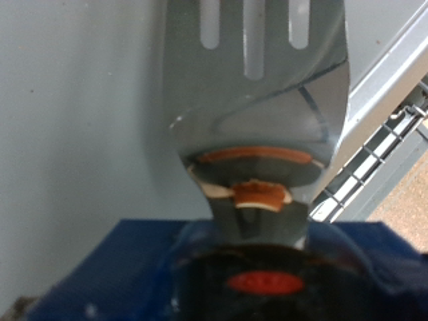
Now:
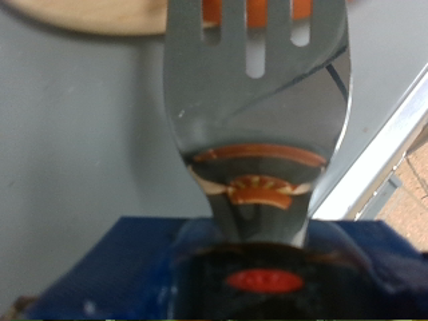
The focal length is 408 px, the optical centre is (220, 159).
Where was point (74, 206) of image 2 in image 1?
[88, 114]
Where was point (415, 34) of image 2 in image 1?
out of view
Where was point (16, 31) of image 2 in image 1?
out of view
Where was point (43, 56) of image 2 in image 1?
out of view
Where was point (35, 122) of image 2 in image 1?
[54, 36]
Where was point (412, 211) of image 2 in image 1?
out of view
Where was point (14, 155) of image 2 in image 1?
[35, 66]
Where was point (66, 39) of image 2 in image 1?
out of view
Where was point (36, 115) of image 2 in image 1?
[56, 29]
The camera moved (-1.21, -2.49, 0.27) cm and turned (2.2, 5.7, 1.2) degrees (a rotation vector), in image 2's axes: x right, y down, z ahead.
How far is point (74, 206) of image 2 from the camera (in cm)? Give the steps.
Match in image 1: (88, 114)
Lens distortion: small
With the camera's turn undone = (88, 114) rotated by (-2.2, -5.7, -1.2) degrees = (41, 132)
Shift in y = 132 − 206 = -74 px
Pixels from centre = 132 − 159 = -27 px
Depth = (focal length × move down − pixels from centre × move ahead) / shift = (408 × (-2.49) − (-27) × 0.27) / (-74) = (-1015.92 − (-7.29)) / (-74) = -1008.63 / (-74) = 13.6 cm
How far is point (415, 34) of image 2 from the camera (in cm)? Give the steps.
Match in image 1: out of view, so can't triangulate
Depth ≈ 15.1 cm
